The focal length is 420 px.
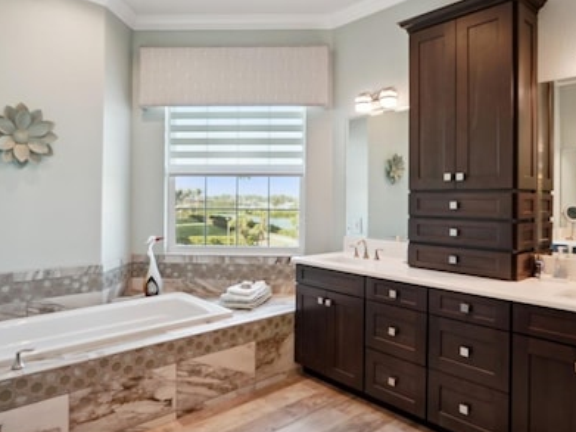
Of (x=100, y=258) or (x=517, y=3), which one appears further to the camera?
(x=100, y=258)

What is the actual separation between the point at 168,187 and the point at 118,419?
1959mm

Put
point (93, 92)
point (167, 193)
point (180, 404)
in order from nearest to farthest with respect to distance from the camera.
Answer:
point (180, 404)
point (93, 92)
point (167, 193)

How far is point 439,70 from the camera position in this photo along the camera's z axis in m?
2.51

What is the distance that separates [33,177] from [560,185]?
3422 mm

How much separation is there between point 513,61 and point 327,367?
86.7 inches

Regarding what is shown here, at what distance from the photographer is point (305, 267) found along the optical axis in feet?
10.1

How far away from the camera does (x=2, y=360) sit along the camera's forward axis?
2202 mm

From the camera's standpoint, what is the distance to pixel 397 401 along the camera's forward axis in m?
2.51

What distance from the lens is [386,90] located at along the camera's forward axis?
3.08 m

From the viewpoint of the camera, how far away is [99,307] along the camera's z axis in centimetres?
314

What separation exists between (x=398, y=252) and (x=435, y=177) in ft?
2.51

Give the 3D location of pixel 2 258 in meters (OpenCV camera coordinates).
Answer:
(-1.91, 0.28, 2.90)

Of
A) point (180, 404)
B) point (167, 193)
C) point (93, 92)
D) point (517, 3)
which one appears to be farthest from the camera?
point (167, 193)

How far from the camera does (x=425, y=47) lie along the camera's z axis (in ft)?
8.49

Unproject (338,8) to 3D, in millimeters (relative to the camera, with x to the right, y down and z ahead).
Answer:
(410, -1694, 3342)

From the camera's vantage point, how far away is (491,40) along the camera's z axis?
2.26 metres

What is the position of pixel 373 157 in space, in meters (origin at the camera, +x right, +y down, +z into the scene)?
(0.69, -0.48, 3.34)

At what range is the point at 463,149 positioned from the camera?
2.41 meters

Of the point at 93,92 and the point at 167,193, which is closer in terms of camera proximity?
the point at 93,92

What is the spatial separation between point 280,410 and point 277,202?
5.65 feet

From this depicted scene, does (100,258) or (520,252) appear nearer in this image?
(520,252)

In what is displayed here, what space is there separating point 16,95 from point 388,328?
2894 millimetres
